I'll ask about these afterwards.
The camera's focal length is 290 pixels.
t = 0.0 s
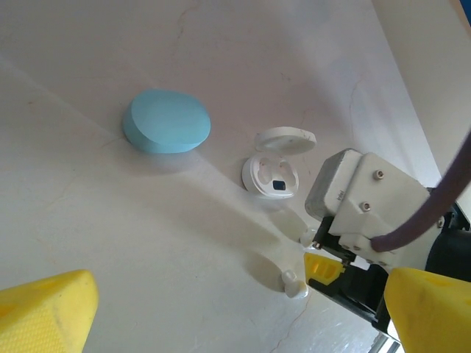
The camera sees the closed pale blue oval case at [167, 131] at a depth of 0.189 m.
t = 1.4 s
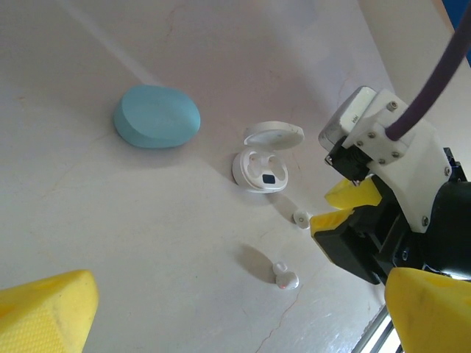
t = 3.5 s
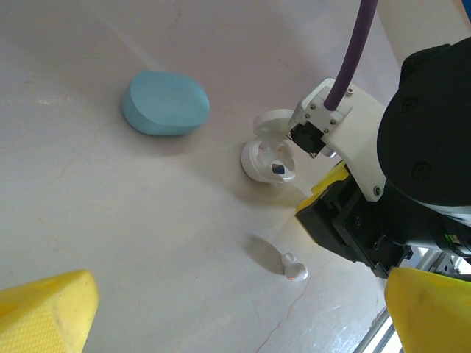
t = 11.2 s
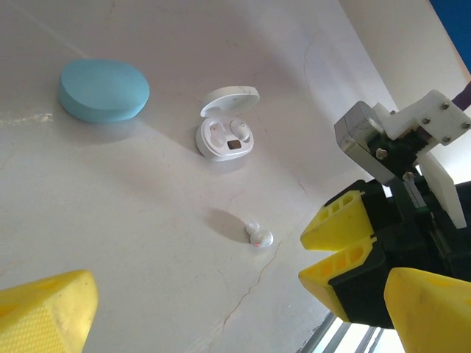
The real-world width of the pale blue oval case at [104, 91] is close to 0.059 m.
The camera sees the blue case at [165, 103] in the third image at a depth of 0.188 m.
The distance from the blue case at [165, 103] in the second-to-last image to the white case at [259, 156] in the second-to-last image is 0.091 m.
